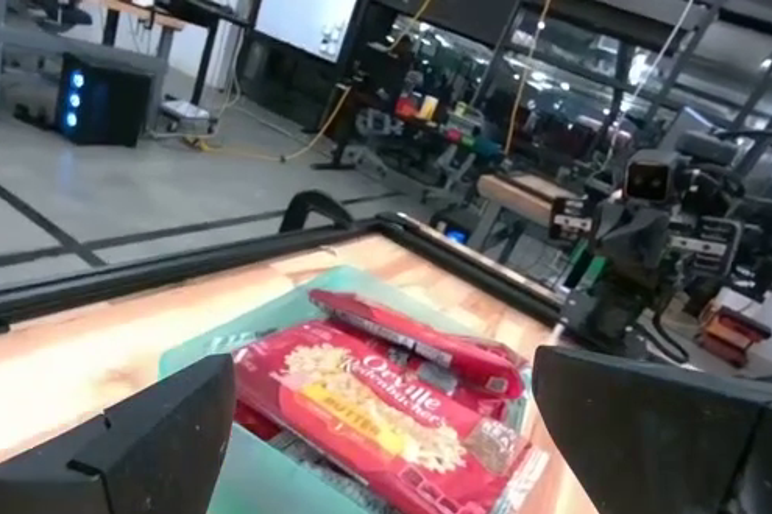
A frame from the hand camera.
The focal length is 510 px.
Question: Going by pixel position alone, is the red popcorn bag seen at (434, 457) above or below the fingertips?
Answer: The red popcorn bag seen at (434, 457) appears below the fingertips in the photo.

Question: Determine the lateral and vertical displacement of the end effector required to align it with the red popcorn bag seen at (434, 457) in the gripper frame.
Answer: The in-plane displacement from the gripper axis to the red popcorn bag seen at (434, 457) amounts to 3.8 centimeters right and 11.1 centimeters down.

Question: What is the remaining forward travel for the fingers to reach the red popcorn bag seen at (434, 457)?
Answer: The along-axis distance from the fingertips to the red popcorn bag seen at (434, 457) works out to 11.1 centimeters.

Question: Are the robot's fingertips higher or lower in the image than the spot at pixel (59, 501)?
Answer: In the image, the robot's fingertips appear higher than the spot at pixel (59, 501).

